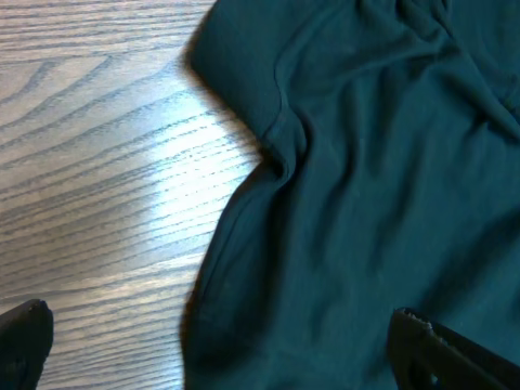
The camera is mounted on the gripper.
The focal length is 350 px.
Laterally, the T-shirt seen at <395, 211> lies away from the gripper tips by 4.6 inches to the right.
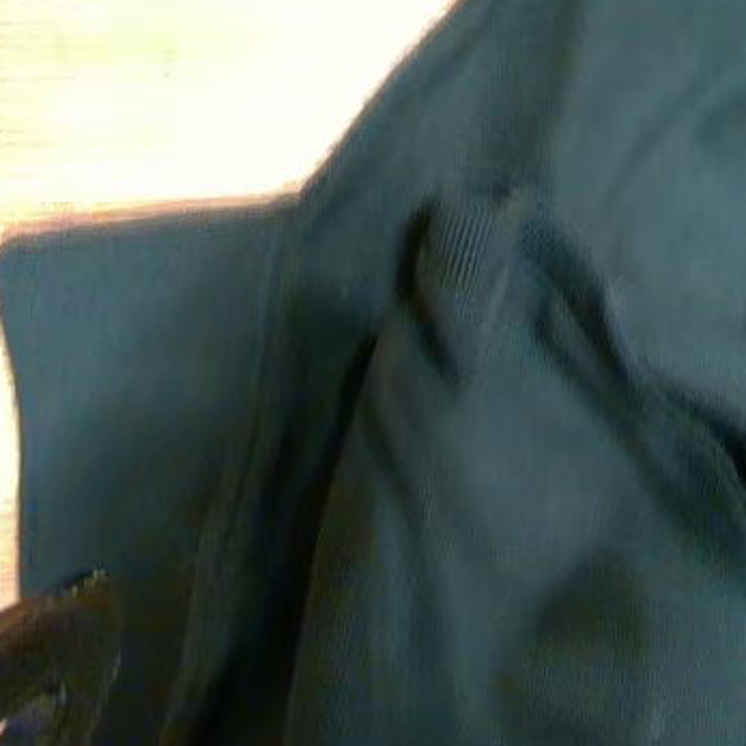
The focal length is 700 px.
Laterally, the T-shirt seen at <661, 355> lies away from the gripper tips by 2.1 inches to the right.
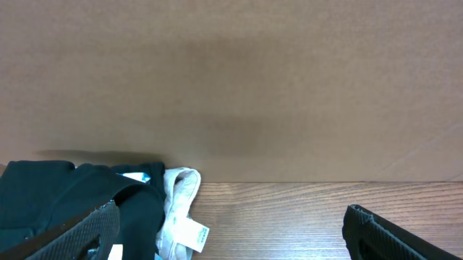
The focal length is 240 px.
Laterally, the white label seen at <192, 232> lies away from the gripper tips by 2.4 inches to the left.
